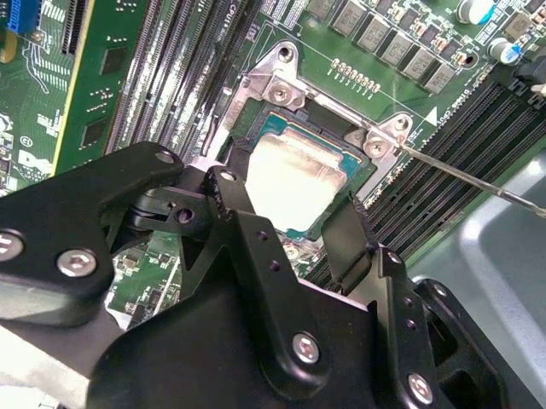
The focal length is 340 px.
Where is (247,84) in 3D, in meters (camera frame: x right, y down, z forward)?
(-0.009, -0.046, 0.131)

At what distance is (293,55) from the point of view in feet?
0.413

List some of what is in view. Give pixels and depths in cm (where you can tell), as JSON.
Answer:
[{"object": "cpu", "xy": [298, 174], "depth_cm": 14.8}, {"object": "thin wire locking lever", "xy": [461, 174]}]

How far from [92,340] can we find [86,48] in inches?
3.19

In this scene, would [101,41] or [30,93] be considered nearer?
[101,41]

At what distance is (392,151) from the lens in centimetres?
14.5

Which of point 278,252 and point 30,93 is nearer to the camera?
point 278,252

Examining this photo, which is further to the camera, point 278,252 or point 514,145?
point 514,145

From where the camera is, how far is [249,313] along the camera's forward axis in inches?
2.74

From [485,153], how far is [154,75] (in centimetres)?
14.1

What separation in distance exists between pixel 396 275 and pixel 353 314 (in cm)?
2.7

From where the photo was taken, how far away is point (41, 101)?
0.138 m

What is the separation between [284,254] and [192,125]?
0.272 ft

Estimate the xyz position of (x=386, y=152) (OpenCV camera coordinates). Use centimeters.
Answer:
(4.9, -2.1, 14.3)

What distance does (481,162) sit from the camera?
14.8 cm

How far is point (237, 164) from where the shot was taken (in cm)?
12.9

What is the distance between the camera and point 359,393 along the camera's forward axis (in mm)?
67

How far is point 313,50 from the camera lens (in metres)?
0.125
